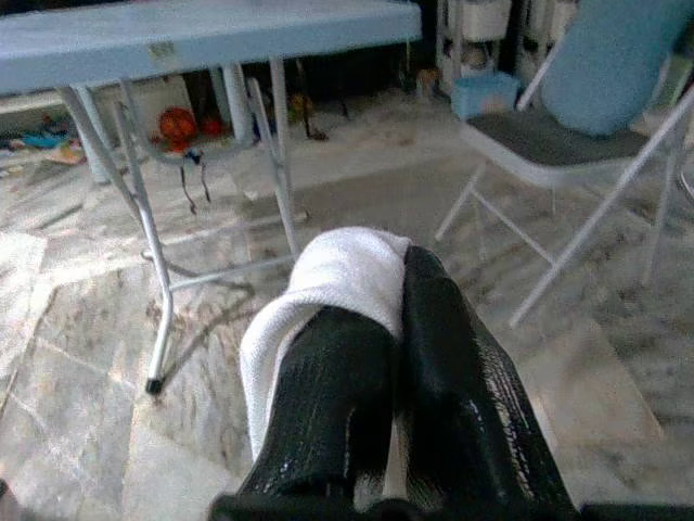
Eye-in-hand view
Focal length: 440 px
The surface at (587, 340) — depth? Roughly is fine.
102 centimeters.
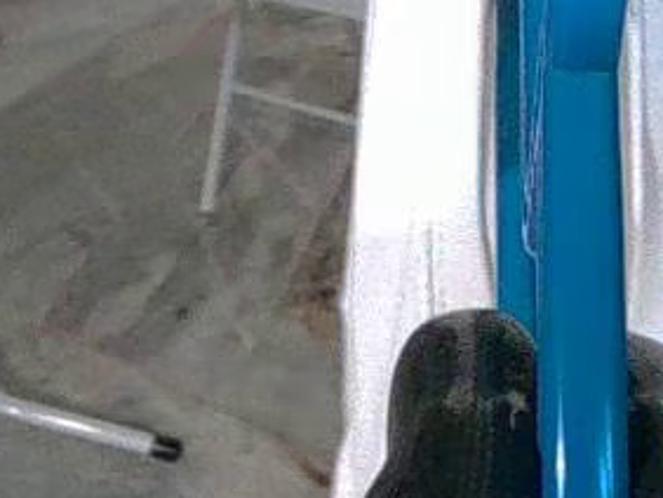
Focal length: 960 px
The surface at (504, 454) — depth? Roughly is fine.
7 centimeters.
